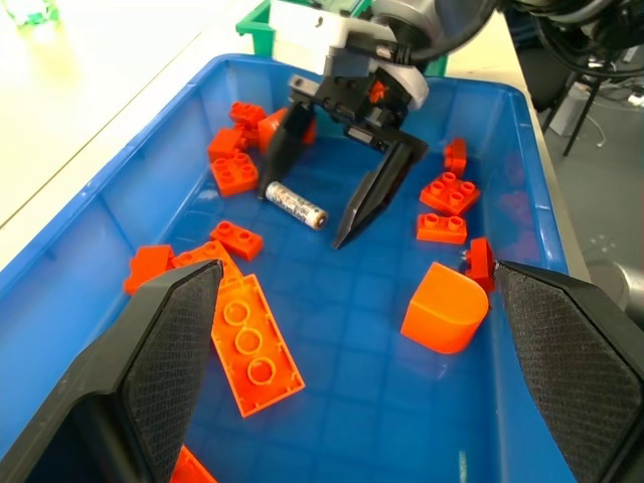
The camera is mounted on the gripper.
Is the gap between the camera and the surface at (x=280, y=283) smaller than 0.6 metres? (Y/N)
Y

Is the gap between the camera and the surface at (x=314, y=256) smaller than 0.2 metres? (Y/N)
N

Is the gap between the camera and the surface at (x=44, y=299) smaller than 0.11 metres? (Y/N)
N

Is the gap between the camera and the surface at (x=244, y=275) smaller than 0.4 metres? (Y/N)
Y

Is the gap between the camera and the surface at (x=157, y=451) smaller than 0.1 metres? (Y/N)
Y

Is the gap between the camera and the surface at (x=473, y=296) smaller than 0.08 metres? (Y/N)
N

